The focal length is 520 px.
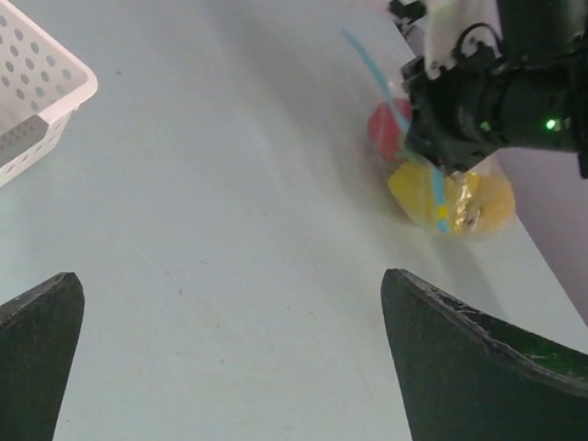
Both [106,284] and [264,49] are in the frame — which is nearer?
[106,284]

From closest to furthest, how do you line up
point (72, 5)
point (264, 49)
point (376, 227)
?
point (72, 5), point (376, 227), point (264, 49)

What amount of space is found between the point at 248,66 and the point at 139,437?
1.448 feet

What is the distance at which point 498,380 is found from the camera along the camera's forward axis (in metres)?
0.09

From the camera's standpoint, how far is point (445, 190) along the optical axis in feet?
1.84

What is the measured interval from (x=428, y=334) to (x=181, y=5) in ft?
1.94

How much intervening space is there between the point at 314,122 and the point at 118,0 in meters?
0.26

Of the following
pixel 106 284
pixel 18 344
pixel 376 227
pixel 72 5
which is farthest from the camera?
pixel 376 227

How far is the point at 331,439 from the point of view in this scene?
409mm

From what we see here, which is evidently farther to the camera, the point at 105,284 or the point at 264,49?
the point at 264,49

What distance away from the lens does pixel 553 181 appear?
0.84 m

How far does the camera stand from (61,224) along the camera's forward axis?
0.37 m

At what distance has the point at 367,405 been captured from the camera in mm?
448

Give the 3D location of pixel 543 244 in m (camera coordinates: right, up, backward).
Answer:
(0.382, -0.038, -0.852)

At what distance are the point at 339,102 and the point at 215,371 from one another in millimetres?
427

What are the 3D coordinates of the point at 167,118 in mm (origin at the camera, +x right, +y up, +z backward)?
(-124, 99, -495)

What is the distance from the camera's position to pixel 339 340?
469 millimetres

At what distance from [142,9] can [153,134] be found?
0.18 m

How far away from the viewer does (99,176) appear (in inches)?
16.26

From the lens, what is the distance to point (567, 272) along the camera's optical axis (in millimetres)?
826

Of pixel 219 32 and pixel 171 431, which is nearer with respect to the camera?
pixel 171 431

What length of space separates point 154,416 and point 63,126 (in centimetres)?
22.2

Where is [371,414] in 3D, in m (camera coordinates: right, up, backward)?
(0.063, -0.162, -0.445)
